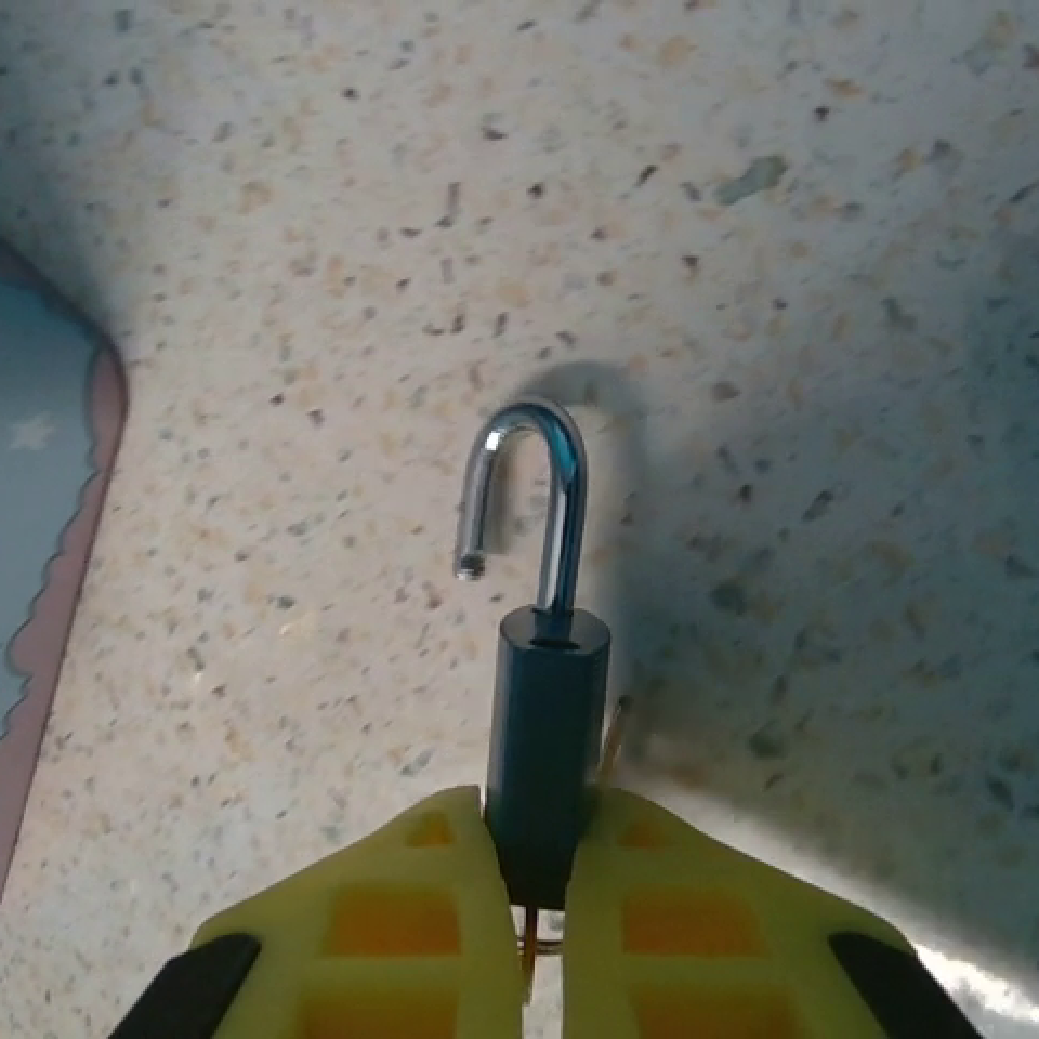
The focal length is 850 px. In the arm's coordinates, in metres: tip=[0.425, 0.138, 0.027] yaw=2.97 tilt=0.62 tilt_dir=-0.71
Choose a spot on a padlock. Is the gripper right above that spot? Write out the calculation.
Padlock: pixel (548, 704)
Going straight down, the gripper lands at: (612, 782)
Error right in the image ≈ 0.005 m (measured in the arm's xy plane; from this camera angle, the point appears left of the landing spot)
Error up in the image ≈ 0.019 m
Image right, in the arm's axes = (cos(yaw), sin(yaw)) = (cos(2.97), sin(2.97)) = (-0.985, 0.171)
Image up, in the arm's axes = (-sin(yaw), cos(yaw)) = (-0.171, -0.985)
Move = error right × image right + error up × image up = 0.005 × (-0.985, 0.171) + 0.019 × (-0.171, -0.985) = (-0.008, -0.018) m
Goal = tip + move = (0.425, 0.138) + (-0.008, -0.018) = (0.417, 0.120) m
Length of the move = √((-0.008)² + (-0.018)²) = 0.01970 m
Lined up (within 0.02 m)? 0.01970 < 0.02, so yes
